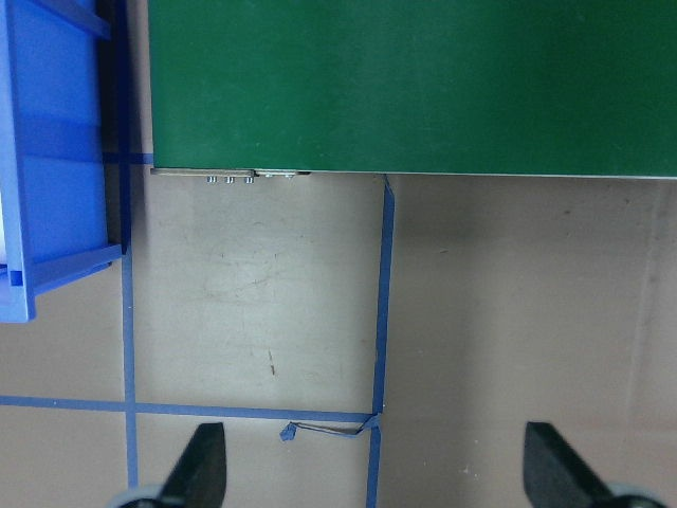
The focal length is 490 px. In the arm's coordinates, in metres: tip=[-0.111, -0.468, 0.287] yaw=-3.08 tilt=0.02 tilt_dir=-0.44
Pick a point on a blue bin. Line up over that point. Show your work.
Blue bin: at (53, 217)
Going straight down, the gripper lands at: (361, 284)
Gap right in the picture: about -0.228 m
Gap up in the picture: about 0.069 m
Picture right, in the arm's axes = (cos(yaw), sin(yaw)) = (cos(-3.08), sin(-3.08)) = (-0.998, -0.062)
Picture up, in the arm's axes = (-sin(yaw), cos(yaw)) = (0.062, -0.998)
Move = gap right * picture right + gap up * picture up = -0.228 * (-0.998, -0.062) + 0.069 * (0.062, -0.998) = (0.232, -0.055) m
Goal = tip + move = (-0.111, -0.468) + (0.232, -0.055) = (0.121, -0.523) m
Length of the move = sqrt(0.232^2 + (-0.055)^2) = 0.238 m
Lined up already (within 0.02 m)? 0.238 >= 0.02, so no
